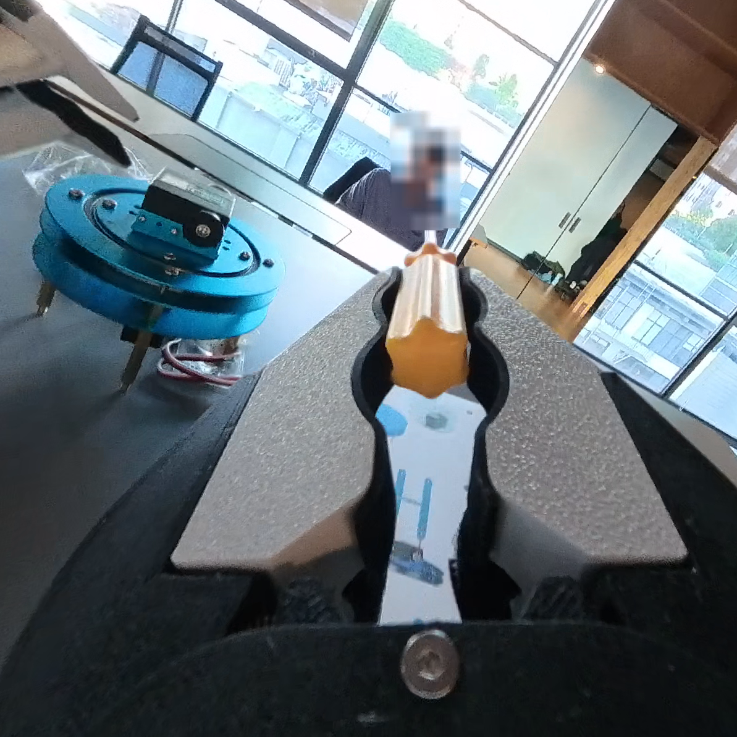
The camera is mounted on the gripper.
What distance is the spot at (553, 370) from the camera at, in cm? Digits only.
9.2

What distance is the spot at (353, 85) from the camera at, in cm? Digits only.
327.5

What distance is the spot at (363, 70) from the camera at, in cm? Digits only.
324.5

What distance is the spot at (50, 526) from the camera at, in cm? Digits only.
22.0

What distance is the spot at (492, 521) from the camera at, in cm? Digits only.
7.2

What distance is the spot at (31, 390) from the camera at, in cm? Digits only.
26.5

